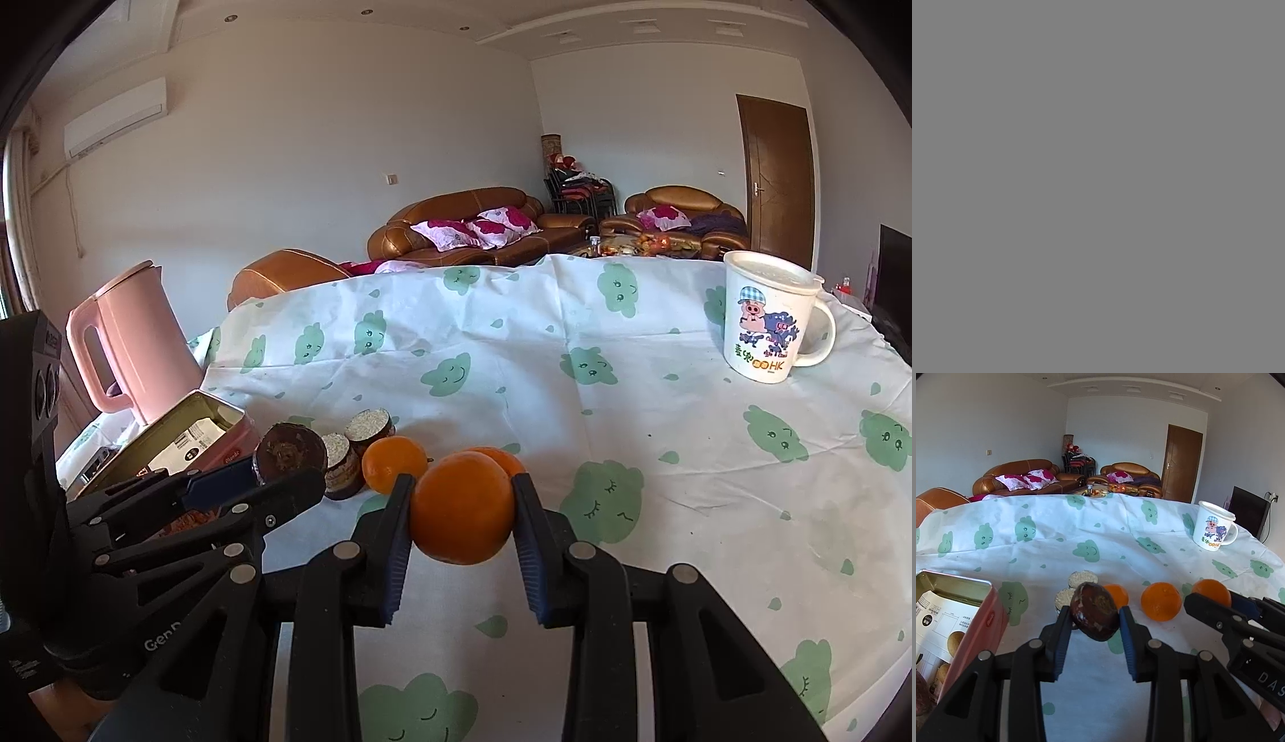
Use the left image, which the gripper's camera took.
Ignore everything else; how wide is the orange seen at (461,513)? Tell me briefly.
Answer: 3.0 centimeters wide.
